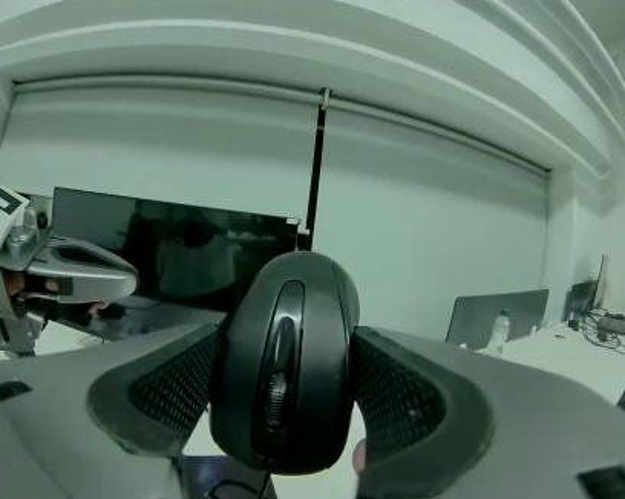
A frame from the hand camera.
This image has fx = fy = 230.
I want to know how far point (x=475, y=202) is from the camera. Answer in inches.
44.3 inches.
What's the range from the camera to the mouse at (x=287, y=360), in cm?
10.1 centimetres.
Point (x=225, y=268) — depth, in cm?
47.9 centimetres.
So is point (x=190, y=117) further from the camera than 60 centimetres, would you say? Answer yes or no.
Yes.
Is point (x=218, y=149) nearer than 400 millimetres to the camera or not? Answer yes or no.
No.
